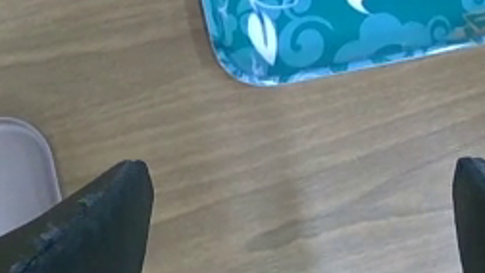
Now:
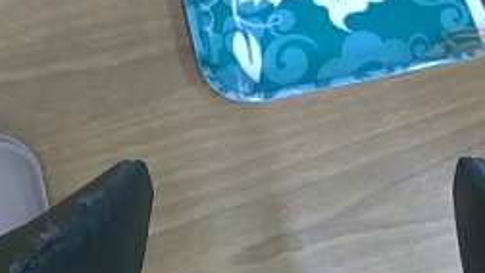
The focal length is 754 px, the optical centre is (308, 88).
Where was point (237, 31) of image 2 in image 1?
[252, 13]
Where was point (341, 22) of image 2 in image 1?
[359, 3]
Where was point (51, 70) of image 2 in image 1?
[62, 51]
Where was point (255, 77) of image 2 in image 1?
[269, 60]
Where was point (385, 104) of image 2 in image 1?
[404, 89]
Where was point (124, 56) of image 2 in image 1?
[136, 38]
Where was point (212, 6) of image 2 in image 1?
out of view
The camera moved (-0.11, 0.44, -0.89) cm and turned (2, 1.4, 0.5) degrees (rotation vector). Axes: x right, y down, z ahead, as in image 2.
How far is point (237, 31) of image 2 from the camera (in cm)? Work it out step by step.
Match in image 1: (252, 13)
Lens distortion: small
With the camera's turn undone = (252, 13) rotated by (-2, -1.4, -0.5) degrees = (233, 40)
Shift in y = 40 - 31 = 9 px, too small to triangulate
Depth by eye: about 35.7 cm
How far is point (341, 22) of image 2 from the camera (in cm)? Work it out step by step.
Match in image 1: (359, 3)
Lens distortion: small
With the camera's turn undone = (359, 3) rotated by (-2, -1.4, -0.5) degrees = (340, 29)
Shift in y = 29 - 22 = 7 px, too small to triangulate
Depth by eye: about 36.6 cm
